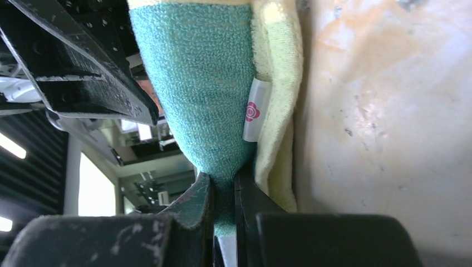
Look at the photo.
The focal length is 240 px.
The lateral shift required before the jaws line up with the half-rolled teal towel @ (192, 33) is 1.2 centimetres left.
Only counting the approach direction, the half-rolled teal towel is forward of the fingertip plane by 0.5 centimetres.
